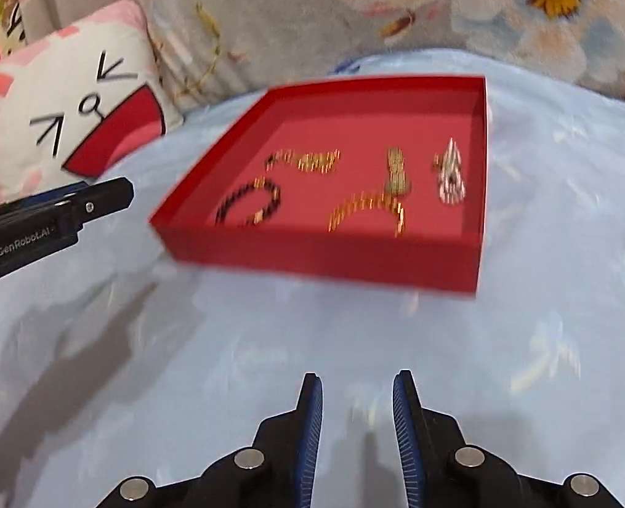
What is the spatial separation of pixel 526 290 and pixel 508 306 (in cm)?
2.0

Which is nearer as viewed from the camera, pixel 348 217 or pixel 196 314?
pixel 196 314

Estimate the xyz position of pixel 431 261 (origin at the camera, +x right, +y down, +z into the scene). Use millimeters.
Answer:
(67, 4, 207)

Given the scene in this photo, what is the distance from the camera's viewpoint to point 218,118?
52.9 centimetres

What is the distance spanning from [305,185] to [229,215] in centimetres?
7.4

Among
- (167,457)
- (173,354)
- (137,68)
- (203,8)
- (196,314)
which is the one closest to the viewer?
(167,457)

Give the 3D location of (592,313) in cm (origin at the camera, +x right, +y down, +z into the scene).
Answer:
(16.9, 3.3, 18.4)

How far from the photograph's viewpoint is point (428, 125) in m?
0.366

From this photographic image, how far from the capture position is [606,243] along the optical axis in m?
0.220

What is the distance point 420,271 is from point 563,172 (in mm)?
192

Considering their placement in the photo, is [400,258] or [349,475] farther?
[400,258]

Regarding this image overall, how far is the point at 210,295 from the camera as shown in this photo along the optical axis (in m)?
0.271

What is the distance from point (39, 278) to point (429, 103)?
1.581 ft

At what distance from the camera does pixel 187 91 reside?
0.655 m

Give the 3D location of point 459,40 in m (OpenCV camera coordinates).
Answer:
(0.171, -0.271, 0.395)

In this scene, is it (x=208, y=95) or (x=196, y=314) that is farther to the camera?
(x=208, y=95)

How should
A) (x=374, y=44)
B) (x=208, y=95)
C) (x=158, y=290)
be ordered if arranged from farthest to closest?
(x=208, y=95) > (x=374, y=44) > (x=158, y=290)

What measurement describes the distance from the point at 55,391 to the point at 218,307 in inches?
5.95

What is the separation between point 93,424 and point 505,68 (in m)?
0.517

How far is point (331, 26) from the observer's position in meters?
0.455

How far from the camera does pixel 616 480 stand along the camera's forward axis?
0.356 feet

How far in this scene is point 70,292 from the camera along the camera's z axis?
0.325 metres

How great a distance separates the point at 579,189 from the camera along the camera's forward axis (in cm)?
26.7
